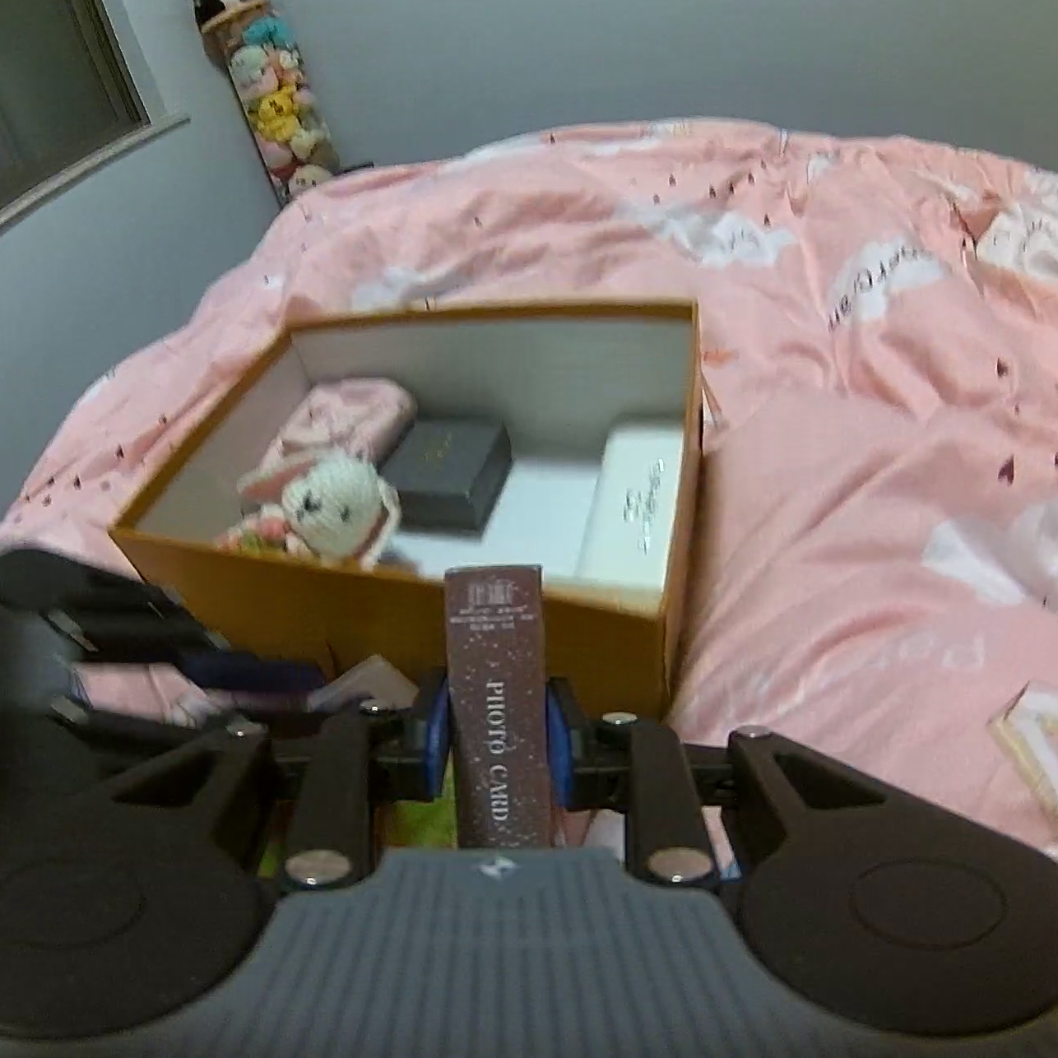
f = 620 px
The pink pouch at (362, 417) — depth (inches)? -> around 16.2 inches
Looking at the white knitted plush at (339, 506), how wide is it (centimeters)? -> around 5.7 centimeters
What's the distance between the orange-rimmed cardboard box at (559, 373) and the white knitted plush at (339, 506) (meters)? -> around 0.164 meters
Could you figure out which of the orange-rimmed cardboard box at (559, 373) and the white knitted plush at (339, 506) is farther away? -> the orange-rimmed cardboard box
